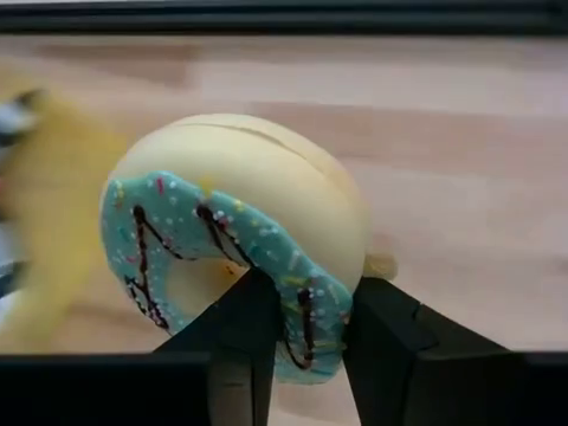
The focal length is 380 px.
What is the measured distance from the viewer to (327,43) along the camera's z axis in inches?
11.36

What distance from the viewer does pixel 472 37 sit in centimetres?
26.6

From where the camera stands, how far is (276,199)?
0.263 ft

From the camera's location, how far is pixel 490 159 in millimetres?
256

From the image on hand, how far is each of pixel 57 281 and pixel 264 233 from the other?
305 mm

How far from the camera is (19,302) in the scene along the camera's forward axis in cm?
29.7

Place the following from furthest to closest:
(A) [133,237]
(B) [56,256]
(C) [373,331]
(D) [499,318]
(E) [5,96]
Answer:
(E) [5,96]
(B) [56,256]
(D) [499,318]
(A) [133,237]
(C) [373,331]

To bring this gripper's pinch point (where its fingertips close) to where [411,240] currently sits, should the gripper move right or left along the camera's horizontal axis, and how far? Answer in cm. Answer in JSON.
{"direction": "right", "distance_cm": 7.8}

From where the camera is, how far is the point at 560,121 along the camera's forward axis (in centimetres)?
24.9

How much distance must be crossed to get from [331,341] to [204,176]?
0.155 feet

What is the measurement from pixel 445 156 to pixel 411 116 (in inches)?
1.44

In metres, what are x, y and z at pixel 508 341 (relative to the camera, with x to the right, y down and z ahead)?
(0.140, 0.080, 0.243)

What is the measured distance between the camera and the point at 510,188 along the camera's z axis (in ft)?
0.825

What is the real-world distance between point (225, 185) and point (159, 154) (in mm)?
18

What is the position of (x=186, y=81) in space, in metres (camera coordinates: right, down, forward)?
(-0.080, -0.108, 0.312)

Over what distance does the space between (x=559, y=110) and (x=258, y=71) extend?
0.208m

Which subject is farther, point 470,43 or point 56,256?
point 56,256

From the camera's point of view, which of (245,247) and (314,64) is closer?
(245,247)

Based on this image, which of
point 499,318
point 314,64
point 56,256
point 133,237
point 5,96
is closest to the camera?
point 133,237

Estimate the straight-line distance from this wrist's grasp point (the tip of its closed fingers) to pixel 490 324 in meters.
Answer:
0.191

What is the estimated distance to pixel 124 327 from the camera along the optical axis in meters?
0.302

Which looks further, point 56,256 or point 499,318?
point 56,256

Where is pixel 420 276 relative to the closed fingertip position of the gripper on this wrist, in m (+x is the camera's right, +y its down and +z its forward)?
(0.083, 0.024, 0.148)

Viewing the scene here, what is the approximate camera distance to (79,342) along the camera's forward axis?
1.015ft

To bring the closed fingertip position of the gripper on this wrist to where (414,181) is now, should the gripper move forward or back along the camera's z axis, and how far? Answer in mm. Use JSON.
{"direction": "forward", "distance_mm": 155}

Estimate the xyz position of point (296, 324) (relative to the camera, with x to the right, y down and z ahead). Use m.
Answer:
(0.003, 0.025, 0.088)

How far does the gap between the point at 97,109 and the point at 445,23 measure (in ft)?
0.929
